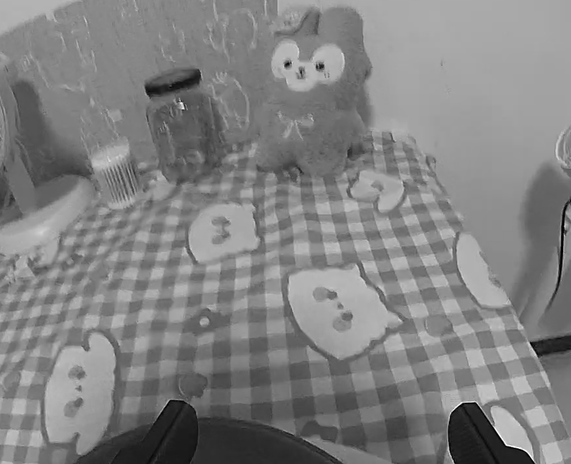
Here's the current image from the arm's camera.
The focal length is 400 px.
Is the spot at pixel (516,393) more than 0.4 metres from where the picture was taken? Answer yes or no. no
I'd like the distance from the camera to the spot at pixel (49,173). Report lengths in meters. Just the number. 0.603
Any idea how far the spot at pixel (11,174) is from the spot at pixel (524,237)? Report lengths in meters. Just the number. 0.915
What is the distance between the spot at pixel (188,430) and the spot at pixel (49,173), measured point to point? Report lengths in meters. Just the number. 0.651
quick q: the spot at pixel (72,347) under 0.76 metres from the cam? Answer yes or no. yes
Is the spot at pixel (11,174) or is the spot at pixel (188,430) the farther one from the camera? spot at pixel (11,174)
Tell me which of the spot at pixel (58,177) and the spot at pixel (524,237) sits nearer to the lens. spot at pixel (58,177)
